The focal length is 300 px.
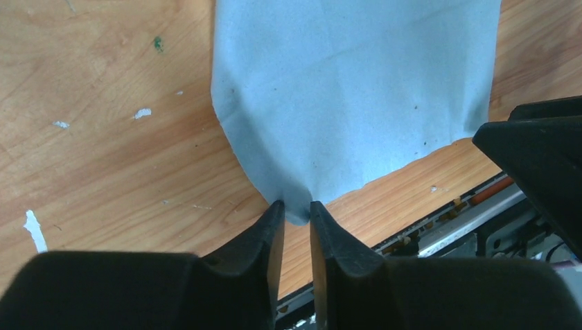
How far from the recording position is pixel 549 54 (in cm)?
16.0

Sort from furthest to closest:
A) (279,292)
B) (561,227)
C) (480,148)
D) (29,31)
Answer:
1. (279,292)
2. (480,148)
3. (561,227)
4. (29,31)

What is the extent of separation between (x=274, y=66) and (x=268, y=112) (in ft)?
0.061

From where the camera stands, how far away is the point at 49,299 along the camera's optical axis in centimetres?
3.1

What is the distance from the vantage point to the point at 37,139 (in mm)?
105

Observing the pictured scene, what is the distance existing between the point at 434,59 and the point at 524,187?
0.243 feet

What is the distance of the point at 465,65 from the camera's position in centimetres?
14.6

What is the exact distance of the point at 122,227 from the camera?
13.1 centimetres

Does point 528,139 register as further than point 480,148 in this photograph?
No

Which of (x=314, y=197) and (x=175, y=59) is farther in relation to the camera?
(x=314, y=197)

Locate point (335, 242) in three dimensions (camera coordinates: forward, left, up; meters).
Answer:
(0.091, -0.014, -0.024)

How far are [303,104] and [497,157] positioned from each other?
0.335ft

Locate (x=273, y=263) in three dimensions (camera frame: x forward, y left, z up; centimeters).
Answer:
(8.6, 0.5, -2.8)

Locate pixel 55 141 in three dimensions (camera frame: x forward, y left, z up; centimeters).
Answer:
(10.8, 8.4, 0.8)

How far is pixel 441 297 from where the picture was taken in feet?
0.098

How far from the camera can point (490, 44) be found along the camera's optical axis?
0.475 feet

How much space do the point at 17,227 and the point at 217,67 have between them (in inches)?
3.93

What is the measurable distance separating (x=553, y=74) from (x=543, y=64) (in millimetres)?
14

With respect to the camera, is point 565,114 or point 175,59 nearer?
point 175,59

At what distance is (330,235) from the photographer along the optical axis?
9.6 centimetres

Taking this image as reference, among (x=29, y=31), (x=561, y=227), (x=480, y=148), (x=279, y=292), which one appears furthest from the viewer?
(x=279, y=292)

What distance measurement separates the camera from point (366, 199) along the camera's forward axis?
0.169m

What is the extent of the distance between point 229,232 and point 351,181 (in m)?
0.068
